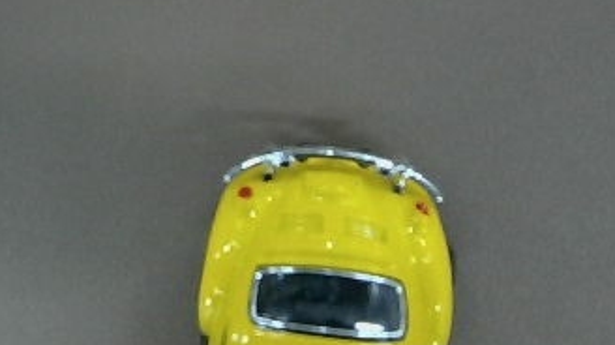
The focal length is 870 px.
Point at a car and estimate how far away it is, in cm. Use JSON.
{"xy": [325, 289], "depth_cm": 15.3}
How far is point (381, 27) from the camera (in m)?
0.181
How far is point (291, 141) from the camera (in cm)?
18.5
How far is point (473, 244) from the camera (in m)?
0.182
